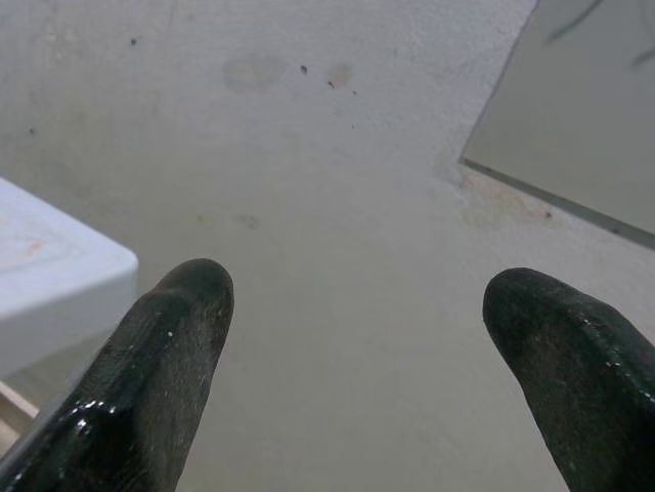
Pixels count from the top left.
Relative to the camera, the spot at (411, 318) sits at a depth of 44.7 cm.
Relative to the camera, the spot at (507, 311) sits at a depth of 9.4 cm.
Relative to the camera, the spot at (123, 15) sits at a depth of 50.1 cm.
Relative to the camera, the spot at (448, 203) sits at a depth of 40.1 cm.
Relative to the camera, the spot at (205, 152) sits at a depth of 50.2 cm.
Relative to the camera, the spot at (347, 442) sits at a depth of 52.4 cm.
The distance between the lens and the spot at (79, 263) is 27.3 cm.
